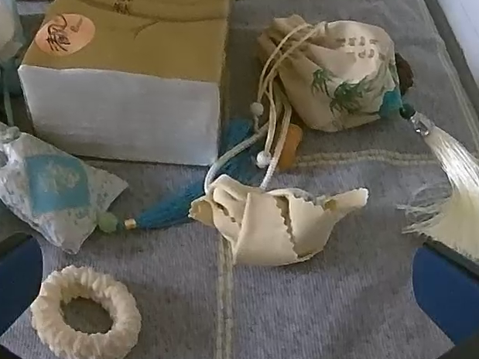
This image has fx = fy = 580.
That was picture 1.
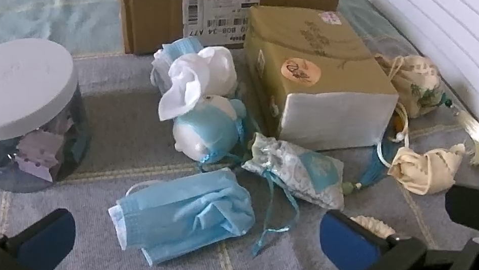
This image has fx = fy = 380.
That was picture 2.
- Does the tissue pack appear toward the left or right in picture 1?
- left
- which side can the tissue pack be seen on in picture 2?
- right
